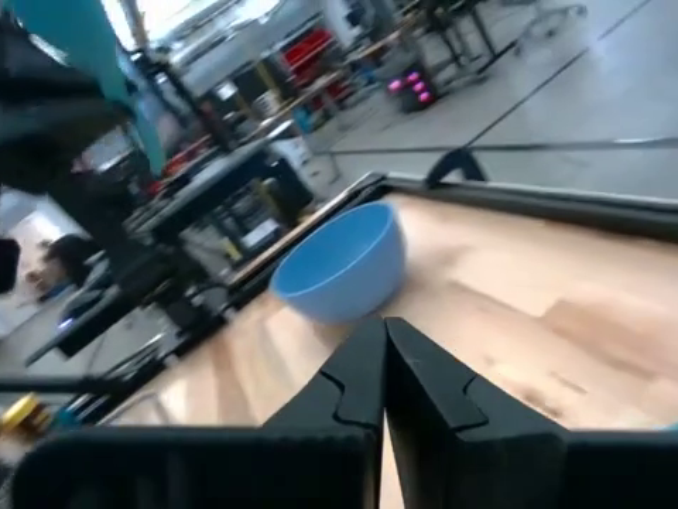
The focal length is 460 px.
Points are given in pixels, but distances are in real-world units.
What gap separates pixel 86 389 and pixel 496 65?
16.370ft

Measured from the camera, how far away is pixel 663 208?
0.312 meters

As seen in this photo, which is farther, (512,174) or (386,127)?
(386,127)

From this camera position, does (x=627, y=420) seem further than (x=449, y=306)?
No

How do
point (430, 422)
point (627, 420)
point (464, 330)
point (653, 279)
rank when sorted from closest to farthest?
point (430, 422), point (627, 420), point (653, 279), point (464, 330)

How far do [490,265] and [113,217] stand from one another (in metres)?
0.478

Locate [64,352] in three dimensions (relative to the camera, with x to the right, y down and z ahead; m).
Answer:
(-0.647, 0.231, 1.076)

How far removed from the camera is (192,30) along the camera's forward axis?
4.853 metres

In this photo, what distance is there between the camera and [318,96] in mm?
5677

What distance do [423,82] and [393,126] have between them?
21.97 inches

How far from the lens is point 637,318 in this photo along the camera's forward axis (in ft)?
0.902

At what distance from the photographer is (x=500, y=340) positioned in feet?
1.076

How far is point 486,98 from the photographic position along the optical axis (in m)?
4.062

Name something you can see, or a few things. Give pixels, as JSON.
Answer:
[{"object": "blue bowl", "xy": [342, 262]}]

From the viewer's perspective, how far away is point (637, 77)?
2686mm

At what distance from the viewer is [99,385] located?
66.0 centimetres

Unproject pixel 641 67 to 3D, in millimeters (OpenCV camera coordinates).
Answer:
(1839, -1136, 2752)

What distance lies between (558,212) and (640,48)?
342.9cm
